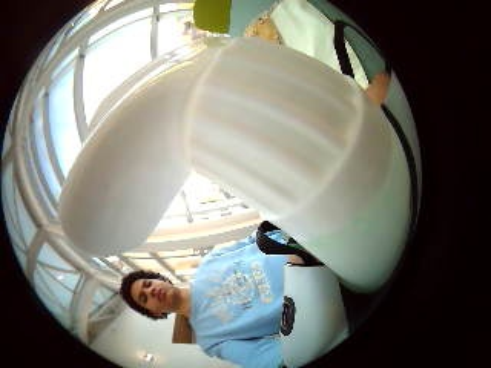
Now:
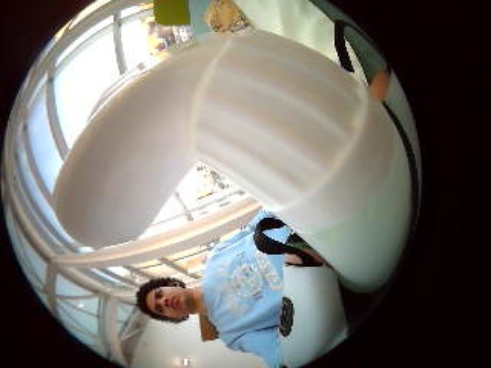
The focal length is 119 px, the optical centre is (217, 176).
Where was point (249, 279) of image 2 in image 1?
[241, 288]
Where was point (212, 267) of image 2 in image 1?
[205, 271]
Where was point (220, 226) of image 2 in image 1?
[219, 233]
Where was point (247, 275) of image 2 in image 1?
[240, 284]
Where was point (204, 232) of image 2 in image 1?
[203, 236]
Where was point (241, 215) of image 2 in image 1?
[242, 227]
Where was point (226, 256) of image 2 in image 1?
[221, 263]
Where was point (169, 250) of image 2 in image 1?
[163, 247]
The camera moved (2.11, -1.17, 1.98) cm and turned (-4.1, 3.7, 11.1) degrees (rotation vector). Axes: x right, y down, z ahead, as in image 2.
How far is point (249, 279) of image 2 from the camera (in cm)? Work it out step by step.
Same point in image 1: (241, 288)
Lens distortion: too large to triangulate
Depth by eye ≈ 31.2 cm
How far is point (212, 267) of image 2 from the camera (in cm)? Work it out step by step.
Same point in image 1: (205, 271)
Lens distortion: too large to triangulate
Depth by eye ≈ 46.2 cm
